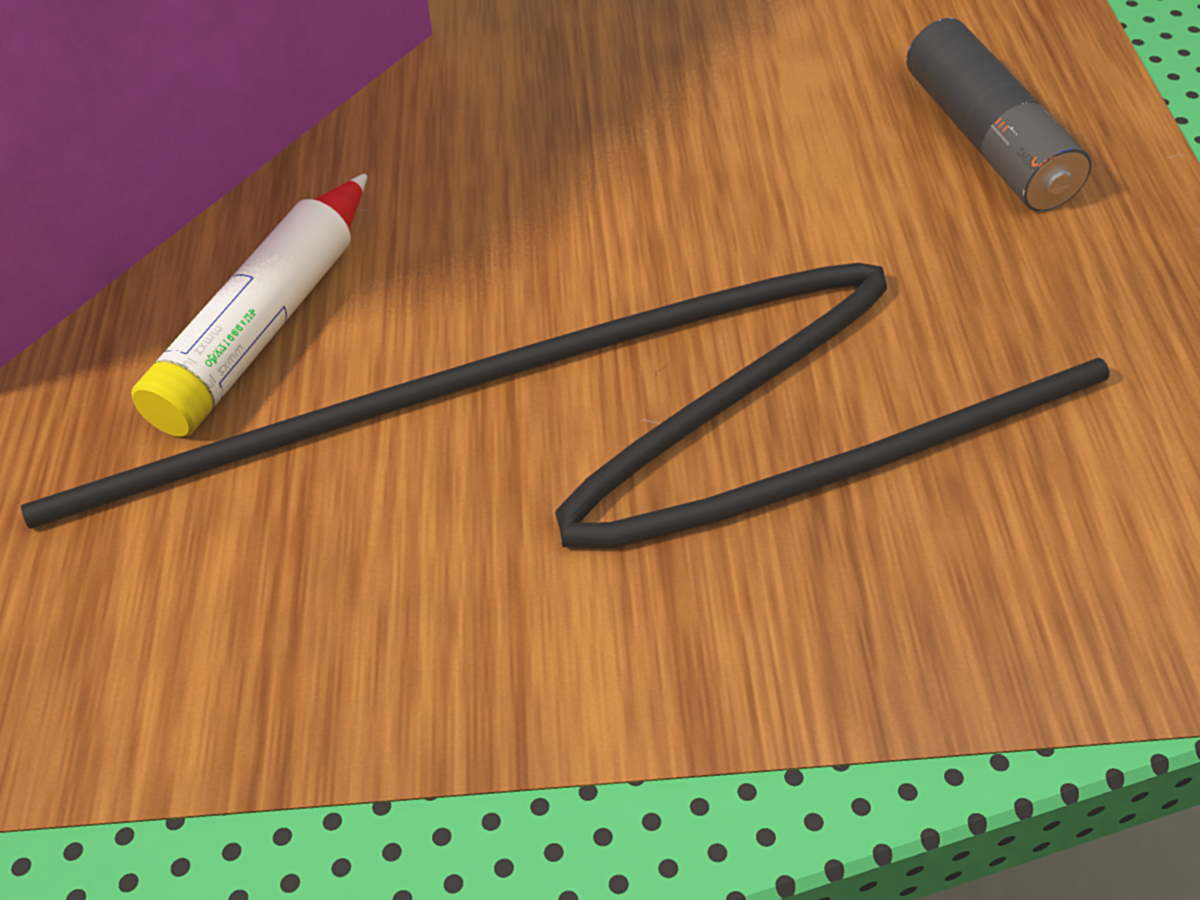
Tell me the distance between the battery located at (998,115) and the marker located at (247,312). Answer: About 21 cm.
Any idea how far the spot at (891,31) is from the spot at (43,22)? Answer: About 26 cm.
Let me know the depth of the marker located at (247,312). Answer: About 35 cm.
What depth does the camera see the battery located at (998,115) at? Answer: About 38 cm.
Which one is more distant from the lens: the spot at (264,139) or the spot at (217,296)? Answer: The spot at (264,139).
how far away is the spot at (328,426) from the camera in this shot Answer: About 34 cm.
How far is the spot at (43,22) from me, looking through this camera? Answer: About 33 cm.
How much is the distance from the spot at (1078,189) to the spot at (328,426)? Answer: About 22 cm.
